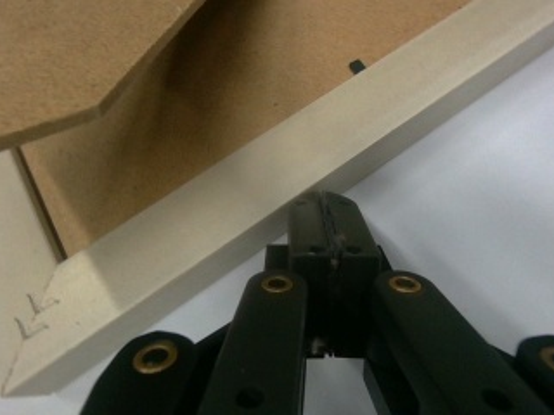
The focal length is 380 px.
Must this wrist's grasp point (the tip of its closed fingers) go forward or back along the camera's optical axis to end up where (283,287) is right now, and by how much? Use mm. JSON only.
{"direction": "back", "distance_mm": 38}

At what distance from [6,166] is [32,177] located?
1.4 centimetres

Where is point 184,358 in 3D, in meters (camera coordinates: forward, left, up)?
(0.058, 0.014, -0.023)

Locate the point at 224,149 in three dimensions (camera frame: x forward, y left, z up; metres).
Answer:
(0.156, 0.022, 0.024)

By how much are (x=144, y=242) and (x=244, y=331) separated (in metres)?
0.074

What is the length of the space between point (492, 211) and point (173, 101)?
14.0 centimetres

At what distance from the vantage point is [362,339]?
82 mm

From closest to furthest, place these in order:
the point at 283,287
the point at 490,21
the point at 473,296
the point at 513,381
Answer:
the point at 513,381 → the point at 283,287 → the point at 473,296 → the point at 490,21

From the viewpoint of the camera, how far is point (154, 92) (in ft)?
0.595

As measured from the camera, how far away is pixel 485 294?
0.109 meters

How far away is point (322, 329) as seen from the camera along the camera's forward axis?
0.082 m

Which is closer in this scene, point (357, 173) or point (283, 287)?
point (283, 287)

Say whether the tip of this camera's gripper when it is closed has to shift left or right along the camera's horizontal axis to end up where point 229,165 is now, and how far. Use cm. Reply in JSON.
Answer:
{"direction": "left", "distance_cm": 2.7}

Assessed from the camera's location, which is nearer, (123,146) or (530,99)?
(530,99)

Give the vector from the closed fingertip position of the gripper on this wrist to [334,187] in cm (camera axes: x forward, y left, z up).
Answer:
(1.0, -0.9, 1.3)

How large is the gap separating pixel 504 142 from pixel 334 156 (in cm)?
6.2

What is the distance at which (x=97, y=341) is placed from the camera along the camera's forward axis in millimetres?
111

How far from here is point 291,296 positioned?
0.069 m

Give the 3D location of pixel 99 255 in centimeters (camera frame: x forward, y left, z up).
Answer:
(12.7, 6.0, -1.6)

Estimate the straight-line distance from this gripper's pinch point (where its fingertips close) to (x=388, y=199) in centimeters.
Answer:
2.9

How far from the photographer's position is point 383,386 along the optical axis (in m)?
0.070

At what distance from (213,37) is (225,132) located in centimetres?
6.0

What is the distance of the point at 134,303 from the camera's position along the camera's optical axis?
108mm

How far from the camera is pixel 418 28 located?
0.157 m

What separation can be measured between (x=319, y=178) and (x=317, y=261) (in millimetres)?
40

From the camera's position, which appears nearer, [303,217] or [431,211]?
[303,217]

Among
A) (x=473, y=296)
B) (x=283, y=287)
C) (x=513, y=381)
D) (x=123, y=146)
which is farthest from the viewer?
(x=123, y=146)
